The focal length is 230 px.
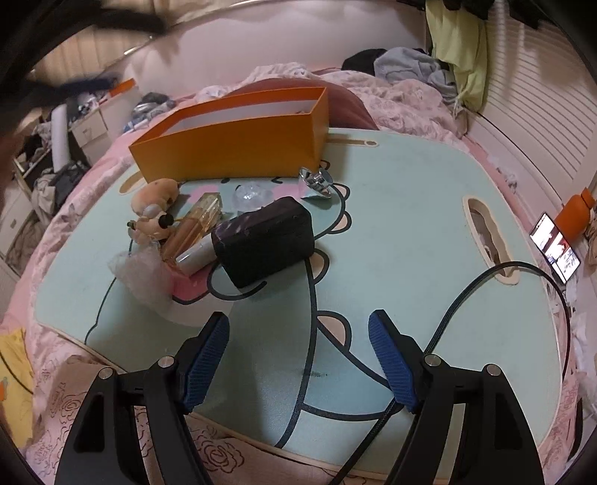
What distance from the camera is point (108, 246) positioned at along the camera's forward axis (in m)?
0.19

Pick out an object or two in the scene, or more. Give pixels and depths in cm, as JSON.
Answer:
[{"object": "mint-green table", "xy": [410, 238], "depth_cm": 15.6}]

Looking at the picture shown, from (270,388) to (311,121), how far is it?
192 millimetres

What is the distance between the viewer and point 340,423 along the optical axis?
8.8cm

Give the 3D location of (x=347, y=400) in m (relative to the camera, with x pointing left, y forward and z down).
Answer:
(-0.025, 0.095, 0.072)

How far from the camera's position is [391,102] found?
489 millimetres

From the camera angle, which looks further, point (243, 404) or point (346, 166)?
point (346, 166)

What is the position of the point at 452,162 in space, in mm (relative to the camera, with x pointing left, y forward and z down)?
(-193, 223, -115)

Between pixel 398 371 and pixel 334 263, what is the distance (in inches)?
3.42

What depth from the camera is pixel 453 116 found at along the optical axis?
23.54 inches

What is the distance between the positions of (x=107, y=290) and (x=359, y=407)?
21.6cm

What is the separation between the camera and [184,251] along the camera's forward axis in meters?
0.15

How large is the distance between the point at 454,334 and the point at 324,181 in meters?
0.15

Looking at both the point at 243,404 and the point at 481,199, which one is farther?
the point at 481,199

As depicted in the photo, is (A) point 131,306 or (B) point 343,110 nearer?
(A) point 131,306

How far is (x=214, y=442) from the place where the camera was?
81 mm

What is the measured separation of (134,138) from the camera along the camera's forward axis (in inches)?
34.31

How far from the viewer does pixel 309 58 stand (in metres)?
0.92
